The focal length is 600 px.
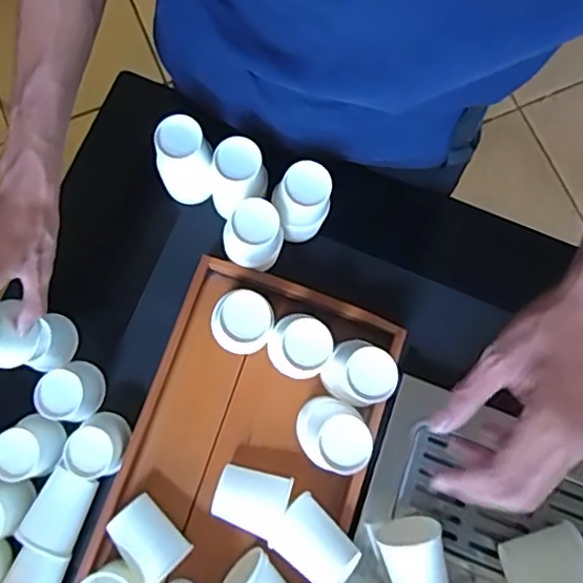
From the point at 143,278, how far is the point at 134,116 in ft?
0.783

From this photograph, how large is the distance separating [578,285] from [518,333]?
0.146ft

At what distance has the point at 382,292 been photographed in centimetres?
72.3

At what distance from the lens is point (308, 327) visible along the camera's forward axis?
21.00 inches

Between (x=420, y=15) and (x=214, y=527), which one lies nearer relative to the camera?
(x=420, y=15)

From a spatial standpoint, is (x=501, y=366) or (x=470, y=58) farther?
(x=501, y=366)

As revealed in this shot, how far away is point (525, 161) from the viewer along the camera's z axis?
4.803 ft

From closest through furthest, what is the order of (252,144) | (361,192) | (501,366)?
(501,366), (252,144), (361,192)

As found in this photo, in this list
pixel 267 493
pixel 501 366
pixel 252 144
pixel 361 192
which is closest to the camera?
pixel 501 366

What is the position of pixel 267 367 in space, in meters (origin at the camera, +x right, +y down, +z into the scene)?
(-0.027, 0.074, 0.646)

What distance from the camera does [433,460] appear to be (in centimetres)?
62.6

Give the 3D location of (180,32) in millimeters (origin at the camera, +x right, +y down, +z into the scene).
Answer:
(-98, -228, 492)

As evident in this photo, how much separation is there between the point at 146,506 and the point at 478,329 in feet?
1.217

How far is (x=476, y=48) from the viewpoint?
32.5 cm

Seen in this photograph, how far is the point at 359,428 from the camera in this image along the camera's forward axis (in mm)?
522

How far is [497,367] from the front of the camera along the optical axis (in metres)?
0.383

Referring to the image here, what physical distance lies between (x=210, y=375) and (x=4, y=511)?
21.9 cm

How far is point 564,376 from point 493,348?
42 millimetres

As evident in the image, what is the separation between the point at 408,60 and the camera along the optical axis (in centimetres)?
35.0

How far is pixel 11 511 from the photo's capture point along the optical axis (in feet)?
1.875

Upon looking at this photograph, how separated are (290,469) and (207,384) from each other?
115 millimetres

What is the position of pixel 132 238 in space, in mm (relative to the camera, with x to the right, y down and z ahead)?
(-226, -77, 837)

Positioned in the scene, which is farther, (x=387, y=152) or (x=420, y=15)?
(x=387, y=152)
